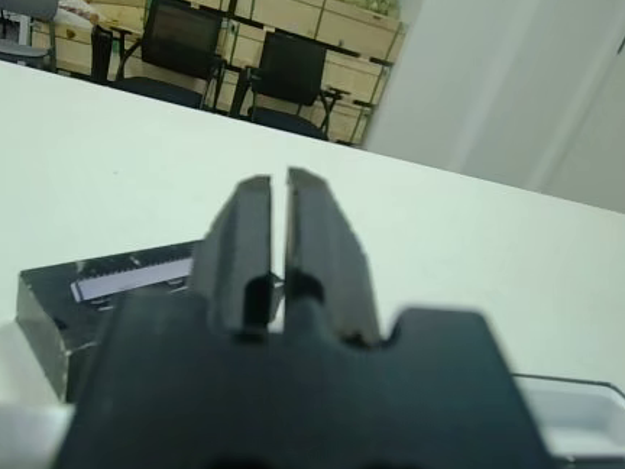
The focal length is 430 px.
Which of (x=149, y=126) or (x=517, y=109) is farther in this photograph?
(x=517, y=109)

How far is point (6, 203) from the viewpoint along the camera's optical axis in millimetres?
251

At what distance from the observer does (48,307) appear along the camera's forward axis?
154mm

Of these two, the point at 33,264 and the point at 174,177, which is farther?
the point at 174,177

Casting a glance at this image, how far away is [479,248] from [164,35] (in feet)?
7.678

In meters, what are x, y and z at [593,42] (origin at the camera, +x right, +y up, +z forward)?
(1.704, 1.168, 2.707)

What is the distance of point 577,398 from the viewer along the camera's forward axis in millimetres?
226

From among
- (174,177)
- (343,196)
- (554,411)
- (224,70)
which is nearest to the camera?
(554,411)

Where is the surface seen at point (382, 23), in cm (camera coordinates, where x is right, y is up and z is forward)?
(45.6, 137.7, 280.0)

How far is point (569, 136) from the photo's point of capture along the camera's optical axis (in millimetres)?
2941

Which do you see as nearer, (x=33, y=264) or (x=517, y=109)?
(x=33, y=264)

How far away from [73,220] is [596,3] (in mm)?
3276

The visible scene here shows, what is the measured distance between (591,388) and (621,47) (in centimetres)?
322.9

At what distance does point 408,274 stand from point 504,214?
1.115ft

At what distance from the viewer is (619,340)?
35.5 cm

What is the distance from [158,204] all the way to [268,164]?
206 millimetres

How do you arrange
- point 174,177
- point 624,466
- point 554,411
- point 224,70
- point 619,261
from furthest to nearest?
point 224,70 → point 619,261 → point 174,177 → point 554,411 → point 624,466

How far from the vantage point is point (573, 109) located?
2.867 m

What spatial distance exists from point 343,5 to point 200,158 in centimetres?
269.4

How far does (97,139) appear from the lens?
39.9cm

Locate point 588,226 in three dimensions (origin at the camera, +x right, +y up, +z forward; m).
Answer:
(0.432, 0.013, 0.715)

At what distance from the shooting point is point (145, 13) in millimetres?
2532

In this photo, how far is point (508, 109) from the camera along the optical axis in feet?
9.363
